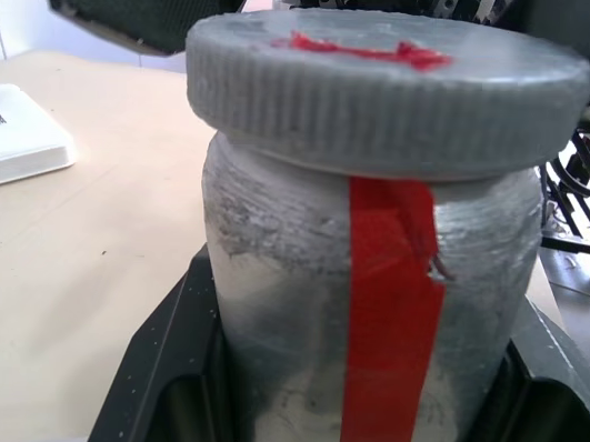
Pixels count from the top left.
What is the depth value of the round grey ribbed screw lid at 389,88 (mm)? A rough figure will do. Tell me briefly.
Close to 48 millimeters.
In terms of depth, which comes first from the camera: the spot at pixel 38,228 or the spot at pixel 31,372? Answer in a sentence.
That's the spot at pixel 31,372.
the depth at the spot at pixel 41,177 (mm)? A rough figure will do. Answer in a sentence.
I'd say 364 millimeters.
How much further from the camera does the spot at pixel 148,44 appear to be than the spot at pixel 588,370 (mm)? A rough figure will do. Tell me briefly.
Roughly 26 millimeters.
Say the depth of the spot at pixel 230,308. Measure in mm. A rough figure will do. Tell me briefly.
60 millimeters, roughly.
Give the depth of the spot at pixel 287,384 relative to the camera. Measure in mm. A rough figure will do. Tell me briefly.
Roughly 59 millimeters from the viewpoint.
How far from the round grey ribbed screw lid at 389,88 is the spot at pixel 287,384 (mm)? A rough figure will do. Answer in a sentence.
That's roughly 40 millimeters.
